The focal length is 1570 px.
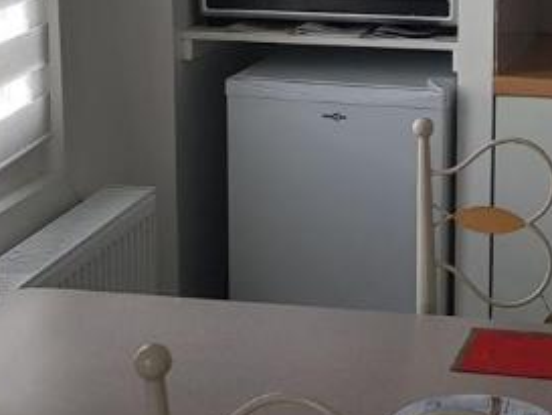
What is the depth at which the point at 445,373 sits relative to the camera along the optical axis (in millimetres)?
2080

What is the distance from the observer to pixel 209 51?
11.8ft

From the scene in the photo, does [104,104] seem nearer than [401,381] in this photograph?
No

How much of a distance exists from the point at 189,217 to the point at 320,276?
13.8 inches

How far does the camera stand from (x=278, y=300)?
136 inches

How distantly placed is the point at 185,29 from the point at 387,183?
0.55 meters

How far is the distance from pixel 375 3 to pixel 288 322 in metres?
1.17

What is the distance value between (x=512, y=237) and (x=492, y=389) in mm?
1322

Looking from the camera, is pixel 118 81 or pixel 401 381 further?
pixel 118 81

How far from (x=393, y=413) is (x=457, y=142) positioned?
4.69 ft

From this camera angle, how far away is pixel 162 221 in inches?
137

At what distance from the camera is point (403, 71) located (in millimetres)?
3434

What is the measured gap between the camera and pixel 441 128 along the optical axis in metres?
3.24

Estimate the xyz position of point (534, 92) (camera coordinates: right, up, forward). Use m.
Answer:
(0.54, 0.24, 3.23)

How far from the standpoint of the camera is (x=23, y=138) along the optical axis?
300 cm

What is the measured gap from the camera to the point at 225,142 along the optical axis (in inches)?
148

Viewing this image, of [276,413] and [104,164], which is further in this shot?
[104,164]

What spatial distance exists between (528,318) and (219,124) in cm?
89

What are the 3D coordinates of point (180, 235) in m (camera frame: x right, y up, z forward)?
(-0.21, -0.06, 3.55)

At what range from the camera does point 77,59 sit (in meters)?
3.15

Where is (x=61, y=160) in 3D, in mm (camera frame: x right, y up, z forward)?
(-408, 92, 3120)
